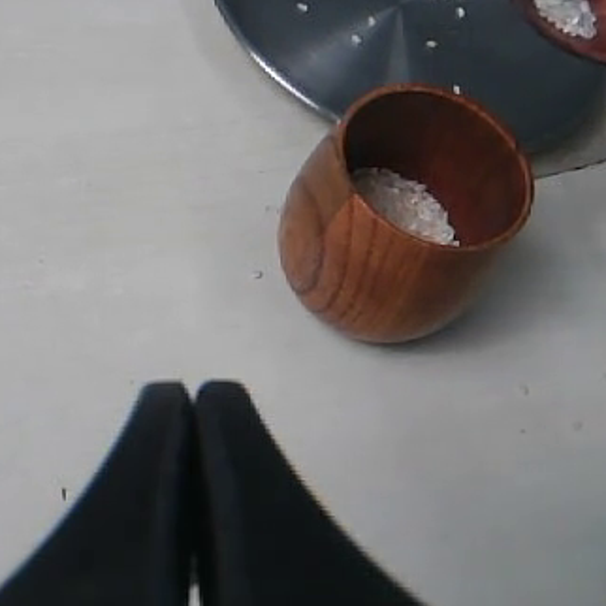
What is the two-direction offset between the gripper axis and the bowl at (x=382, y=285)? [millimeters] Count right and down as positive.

[+63, +57]

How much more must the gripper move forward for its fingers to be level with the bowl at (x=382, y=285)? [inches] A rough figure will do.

7

